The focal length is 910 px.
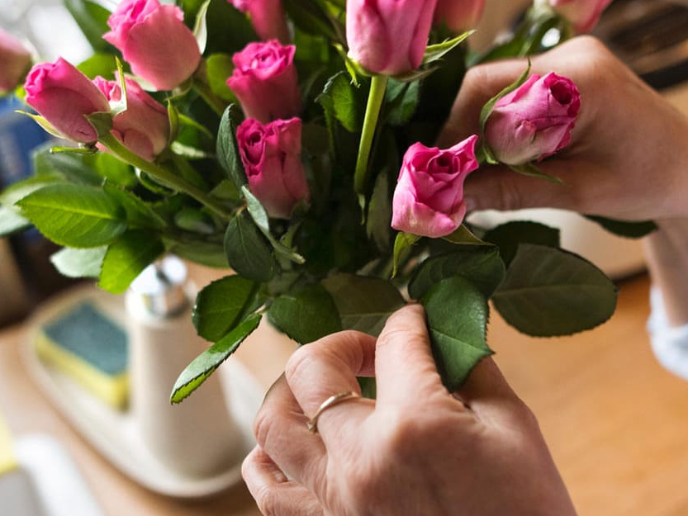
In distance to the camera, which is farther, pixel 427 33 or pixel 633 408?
pixel 633 408

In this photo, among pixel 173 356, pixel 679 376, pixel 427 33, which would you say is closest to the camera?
pixel 427 33

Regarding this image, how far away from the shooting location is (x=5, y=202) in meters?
0.49

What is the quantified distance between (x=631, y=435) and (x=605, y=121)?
1.34 feet

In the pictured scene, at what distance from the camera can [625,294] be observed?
0.96 m

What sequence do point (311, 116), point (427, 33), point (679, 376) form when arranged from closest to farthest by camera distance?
1. point (427, 33)
2. point (311, 116)
3. point (679, 376)

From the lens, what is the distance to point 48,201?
0.45 metres

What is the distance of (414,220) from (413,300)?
0.11 meters

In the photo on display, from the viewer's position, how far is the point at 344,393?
41cm

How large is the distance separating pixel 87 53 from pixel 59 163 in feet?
1.38

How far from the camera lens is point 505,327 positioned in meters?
0.88

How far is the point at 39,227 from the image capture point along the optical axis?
46cm

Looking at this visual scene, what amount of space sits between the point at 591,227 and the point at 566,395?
156 millimetres

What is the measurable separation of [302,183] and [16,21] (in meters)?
0.57

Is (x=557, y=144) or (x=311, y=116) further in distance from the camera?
(x=311, y=116)

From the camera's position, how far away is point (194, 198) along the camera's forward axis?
0.46 m

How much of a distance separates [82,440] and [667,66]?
0.65 m

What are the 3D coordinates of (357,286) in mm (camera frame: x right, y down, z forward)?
(6, 14, 454)

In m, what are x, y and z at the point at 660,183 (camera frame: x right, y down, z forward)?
(0.18, -0.04, 0.54)

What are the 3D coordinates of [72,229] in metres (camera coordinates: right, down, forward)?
(-0.14, -0.01, 0.46)

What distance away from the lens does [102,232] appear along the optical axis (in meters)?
0.46

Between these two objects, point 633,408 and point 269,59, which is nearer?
point 269,59

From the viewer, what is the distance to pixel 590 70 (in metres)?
0.50
